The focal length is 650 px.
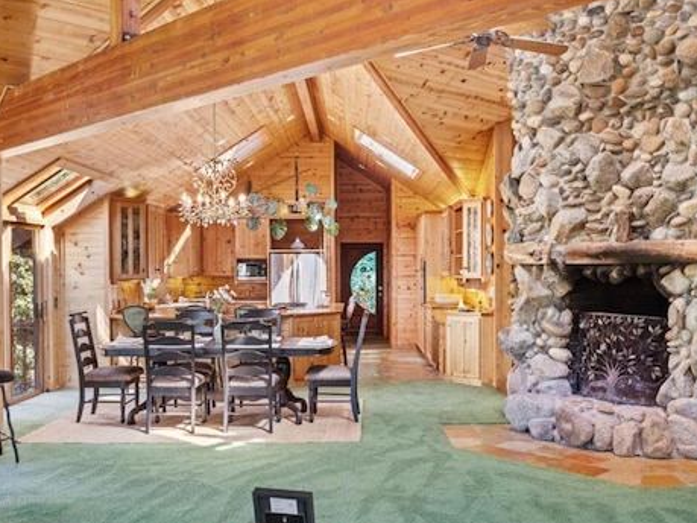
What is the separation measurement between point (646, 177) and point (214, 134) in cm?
524

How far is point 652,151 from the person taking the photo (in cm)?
501

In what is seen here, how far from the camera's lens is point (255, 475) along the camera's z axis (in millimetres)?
4511

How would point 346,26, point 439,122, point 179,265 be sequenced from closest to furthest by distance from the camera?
point 346,26, point 439,122, point 179,265

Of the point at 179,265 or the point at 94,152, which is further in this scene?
the point at 179,265

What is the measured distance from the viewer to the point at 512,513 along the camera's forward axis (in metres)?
3.70

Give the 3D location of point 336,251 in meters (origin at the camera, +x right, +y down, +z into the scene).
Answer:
(-0.22, -0.18, 12.12)

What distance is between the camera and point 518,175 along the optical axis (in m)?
5.96

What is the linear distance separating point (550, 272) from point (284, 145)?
6629mm

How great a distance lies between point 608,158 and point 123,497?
4.31 metres

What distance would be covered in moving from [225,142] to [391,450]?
207 inches

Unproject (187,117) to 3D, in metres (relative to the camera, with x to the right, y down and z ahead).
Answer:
(-1.77, -1.58, 7.22)

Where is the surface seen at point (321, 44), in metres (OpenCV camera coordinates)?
(-0.12, -0.94, 2.82)

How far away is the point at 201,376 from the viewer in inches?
247

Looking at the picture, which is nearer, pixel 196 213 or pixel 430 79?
pixel 430 79

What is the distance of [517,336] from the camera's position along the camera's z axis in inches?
229

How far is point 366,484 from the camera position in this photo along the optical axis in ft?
14.0

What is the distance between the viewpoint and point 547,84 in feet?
18.3

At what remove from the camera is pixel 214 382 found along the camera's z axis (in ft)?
23.4

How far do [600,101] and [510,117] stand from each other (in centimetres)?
205

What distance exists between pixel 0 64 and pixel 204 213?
3.24 m

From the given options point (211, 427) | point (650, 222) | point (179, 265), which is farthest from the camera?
point (179, 265)

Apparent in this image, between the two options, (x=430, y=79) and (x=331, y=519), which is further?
(x=430, y=79)
